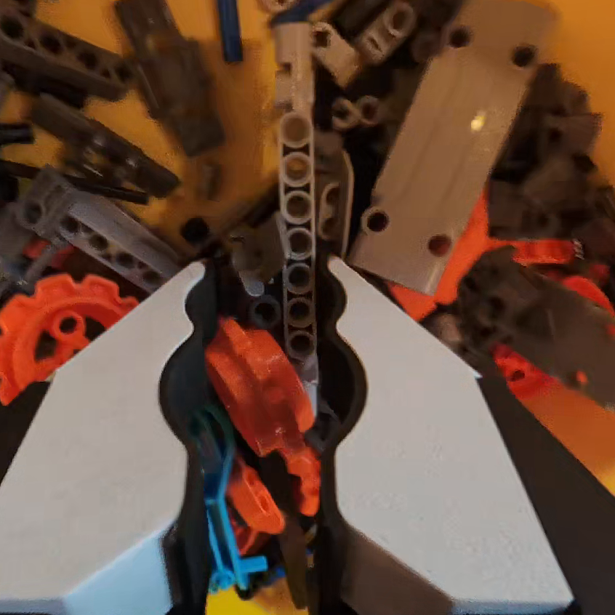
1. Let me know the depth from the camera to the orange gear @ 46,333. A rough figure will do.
14 centimeters.
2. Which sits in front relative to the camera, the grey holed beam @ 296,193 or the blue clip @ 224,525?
The grey holed beam.
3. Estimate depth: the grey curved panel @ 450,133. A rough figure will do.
14 centimeters.
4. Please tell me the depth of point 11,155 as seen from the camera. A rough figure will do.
14 centimeters.
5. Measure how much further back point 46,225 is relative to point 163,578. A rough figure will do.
6 centimeters.
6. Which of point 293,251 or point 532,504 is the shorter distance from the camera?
Point 532,504.
